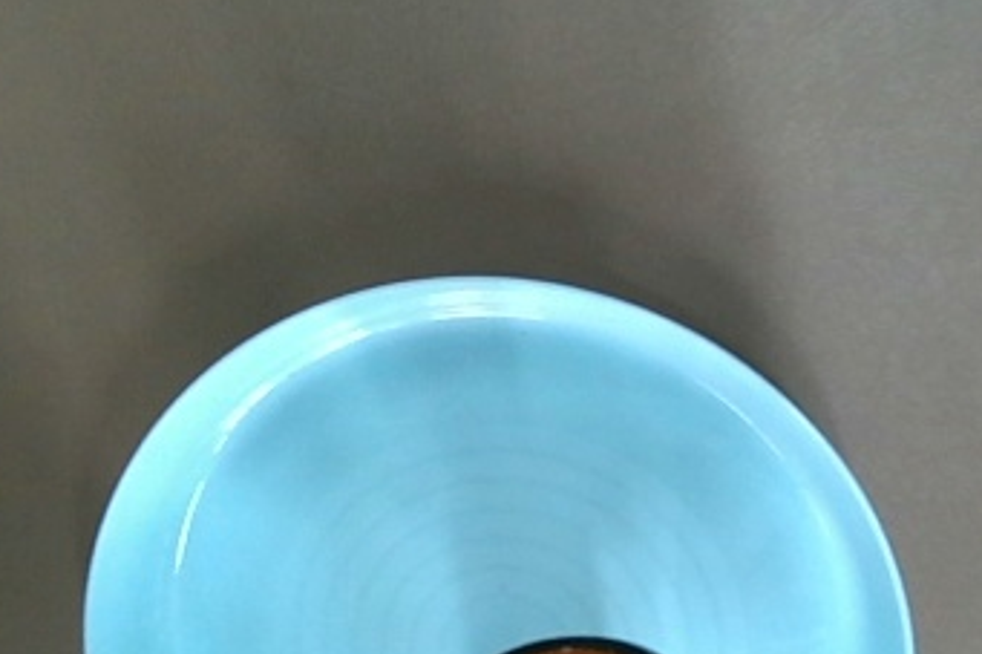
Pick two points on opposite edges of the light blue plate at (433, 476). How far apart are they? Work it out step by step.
Physical span ≈ 17.6 cm
Edge pixels: (88, 608), (887, 551)
Apparent span = √((887 - 88)² + (608 - 551)²) = 801 px
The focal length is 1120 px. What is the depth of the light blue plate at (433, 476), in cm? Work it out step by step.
Distance from the camera = focal length × physical span / apparent span = 1120 × 17.6 / 801 = 24.6 cm
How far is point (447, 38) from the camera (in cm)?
22.7
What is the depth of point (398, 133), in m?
0.233
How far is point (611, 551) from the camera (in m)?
0.250
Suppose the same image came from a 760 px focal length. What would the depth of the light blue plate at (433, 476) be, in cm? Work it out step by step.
Distance from the camera = focal length × physical span / apparent span = 760 × 17.6 / 801 = 16.7 cm
